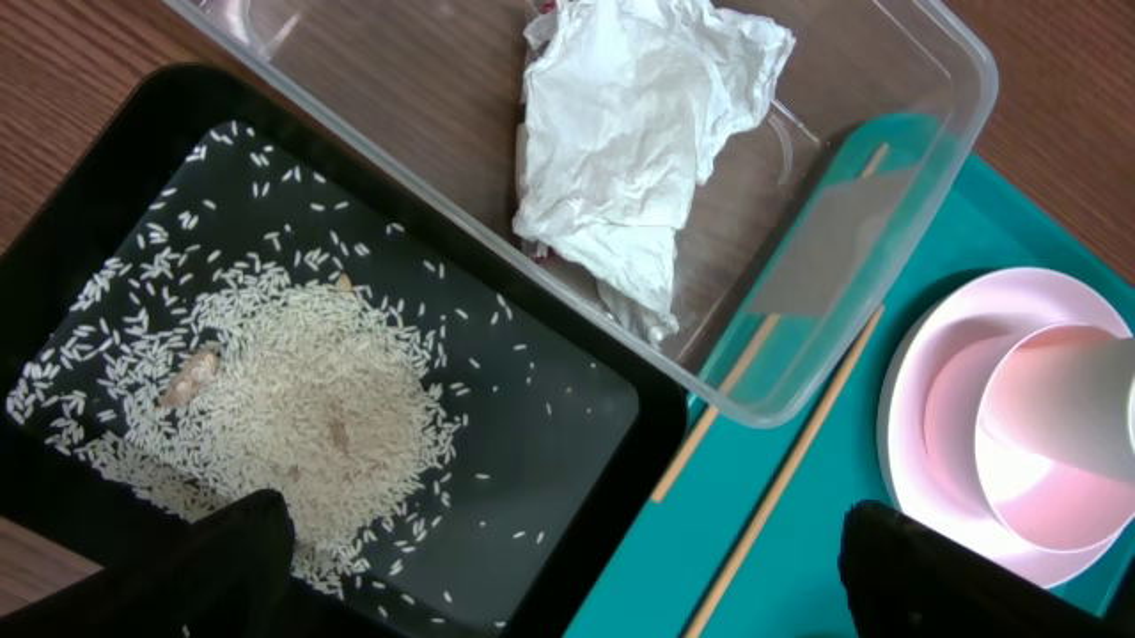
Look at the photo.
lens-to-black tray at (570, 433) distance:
29 centimeters
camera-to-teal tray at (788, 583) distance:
32 centimeters
